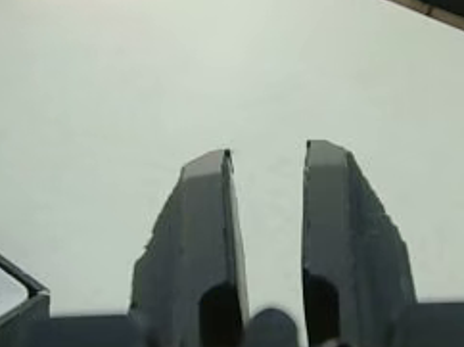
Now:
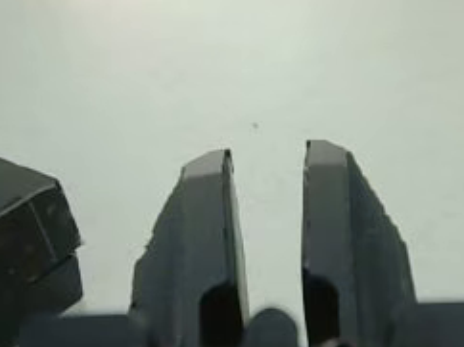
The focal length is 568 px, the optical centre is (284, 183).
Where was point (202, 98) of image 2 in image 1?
[180, 116]
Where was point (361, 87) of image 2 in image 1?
[341, 120]
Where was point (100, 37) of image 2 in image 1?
[71, 35]
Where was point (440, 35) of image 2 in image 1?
[415, 72]
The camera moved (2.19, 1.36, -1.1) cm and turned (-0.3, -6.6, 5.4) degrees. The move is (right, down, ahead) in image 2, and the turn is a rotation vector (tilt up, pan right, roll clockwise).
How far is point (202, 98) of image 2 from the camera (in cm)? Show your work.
Match in image 1: (180, 116)
Lens distortion: small
With the camera's turn undone = (180, 116) rotated by (0.3, 6.6, -5.4) degrees = (241, 121)
Disparity in x = 241 - 202 = 39 px
Pixels from centre = 241 - 284 = -43 px
Depth = (focal length * move right - pixels from centre * move ahead) / disparity = (568 * 2.19 - (-43) * (-1.1)) / 39 = (1243.92 - 47.3) / 39 = 1196.62 / 39 = 30.7 cm
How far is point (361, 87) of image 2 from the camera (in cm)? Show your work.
Match in image 1: (341, 120)
Lens distortion: small
With the camera's turn undone = (341, 120) rotated by (0.3, 6.6, -5.4) degrees = (402, 108)
Disparity in x = 402 - 361 = 41 px
Pixels from centre = 402 - 284 = 118 px
Depth = (focal length * move right - pixels from centre * move ahead) / disparity = (568 * 2.19 - 118 * (-1.1)) / 41 = (1243.92 - (-129.8)) / 41 = 1373.72 / 41 = 33.5 cm
